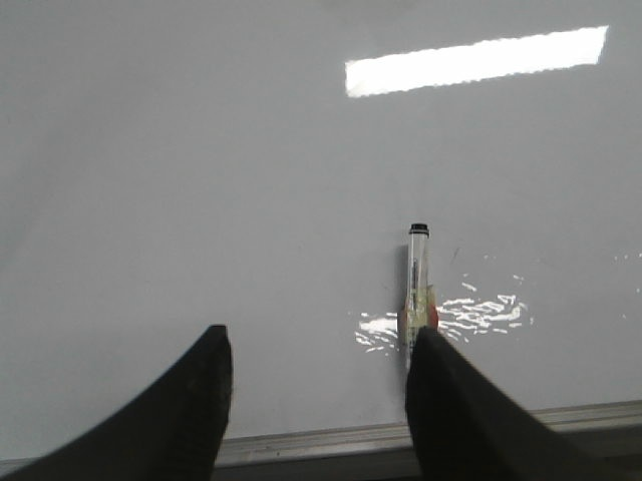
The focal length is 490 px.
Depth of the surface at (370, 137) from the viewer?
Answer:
0.431 meters.
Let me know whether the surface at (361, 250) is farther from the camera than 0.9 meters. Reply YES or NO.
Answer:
NO.
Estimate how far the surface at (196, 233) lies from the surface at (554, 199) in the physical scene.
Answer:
0.301 meters.
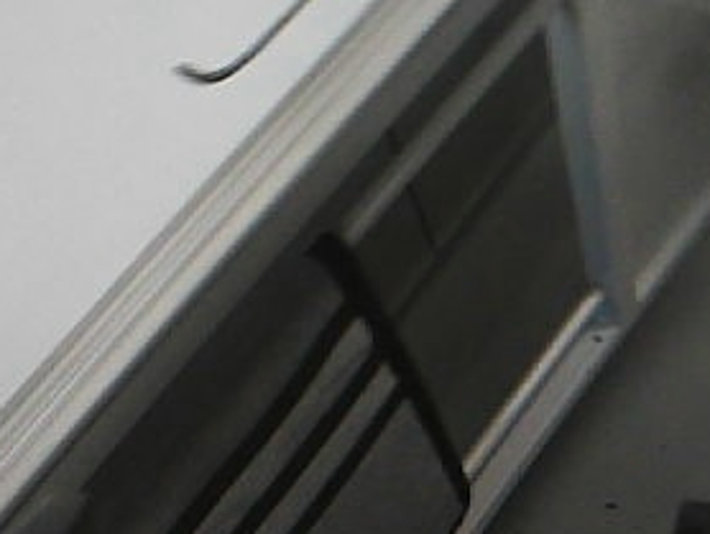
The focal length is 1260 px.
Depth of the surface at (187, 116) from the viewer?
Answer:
0.329 meters.
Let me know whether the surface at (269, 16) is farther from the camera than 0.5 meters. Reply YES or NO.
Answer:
NO.
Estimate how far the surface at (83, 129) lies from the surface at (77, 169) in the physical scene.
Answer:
0.010 meters.
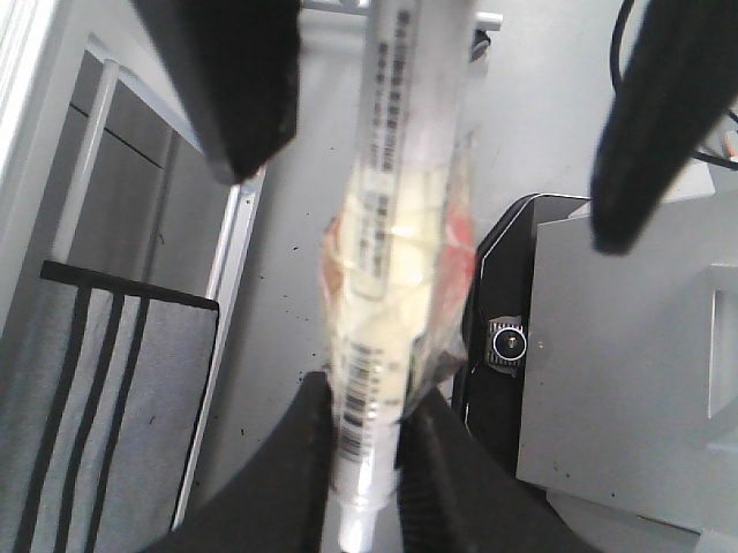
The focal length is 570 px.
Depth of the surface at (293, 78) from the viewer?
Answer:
0.092 meters.
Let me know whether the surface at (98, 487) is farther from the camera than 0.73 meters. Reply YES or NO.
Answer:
NO.
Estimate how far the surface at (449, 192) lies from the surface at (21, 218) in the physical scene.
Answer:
0.271 meters.
